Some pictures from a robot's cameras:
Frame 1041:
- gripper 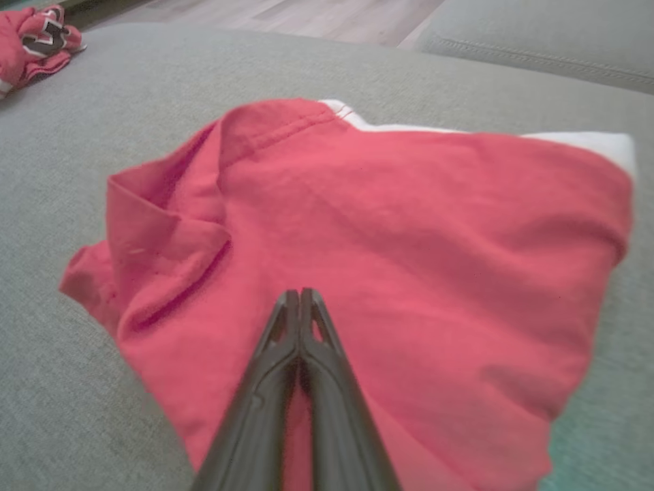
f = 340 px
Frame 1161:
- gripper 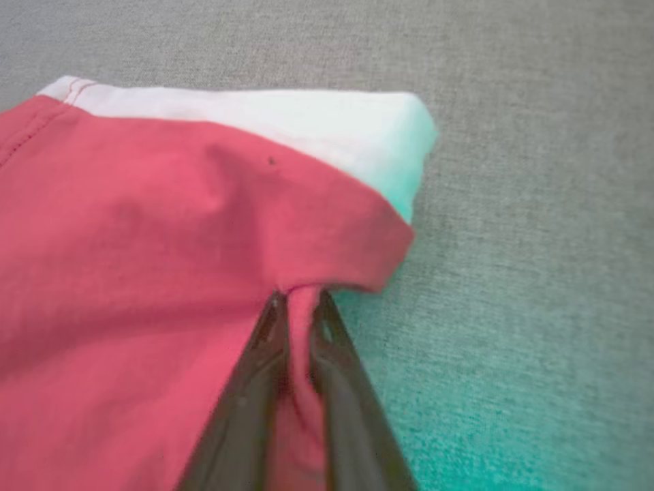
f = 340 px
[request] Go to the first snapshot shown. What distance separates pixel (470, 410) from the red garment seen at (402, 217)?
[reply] about 5.9 centimeters
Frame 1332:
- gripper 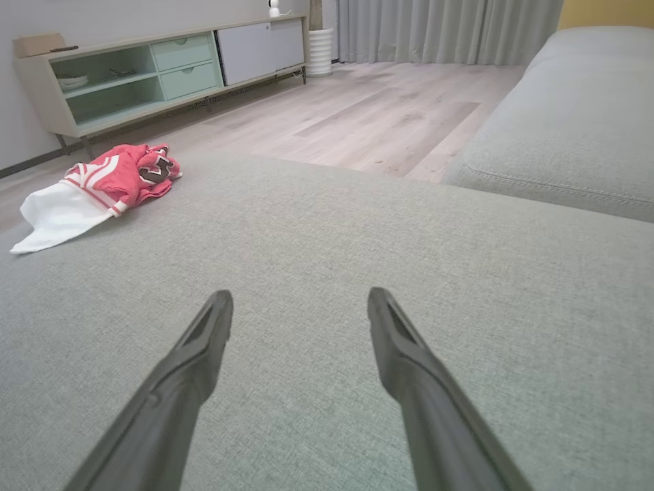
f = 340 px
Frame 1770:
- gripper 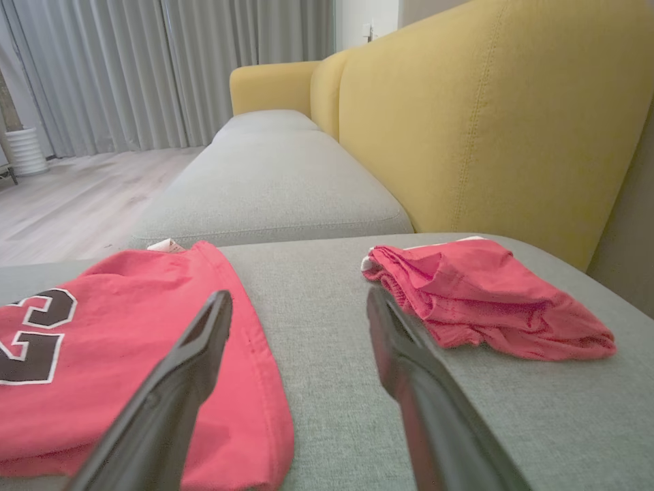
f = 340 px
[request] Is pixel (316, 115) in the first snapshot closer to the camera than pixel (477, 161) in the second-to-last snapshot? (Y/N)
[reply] Y
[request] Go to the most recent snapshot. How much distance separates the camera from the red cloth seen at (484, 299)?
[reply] about 24.4 centimeters
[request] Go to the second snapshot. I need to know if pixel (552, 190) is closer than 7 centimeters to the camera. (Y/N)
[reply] N
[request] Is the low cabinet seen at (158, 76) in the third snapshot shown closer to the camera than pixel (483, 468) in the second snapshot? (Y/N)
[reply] N
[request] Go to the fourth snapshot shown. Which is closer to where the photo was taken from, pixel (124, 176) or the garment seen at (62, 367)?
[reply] the garment seen at (62, 367)
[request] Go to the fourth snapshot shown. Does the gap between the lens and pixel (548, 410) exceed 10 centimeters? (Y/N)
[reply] Y
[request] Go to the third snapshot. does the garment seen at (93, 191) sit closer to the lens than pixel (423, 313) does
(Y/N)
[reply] N
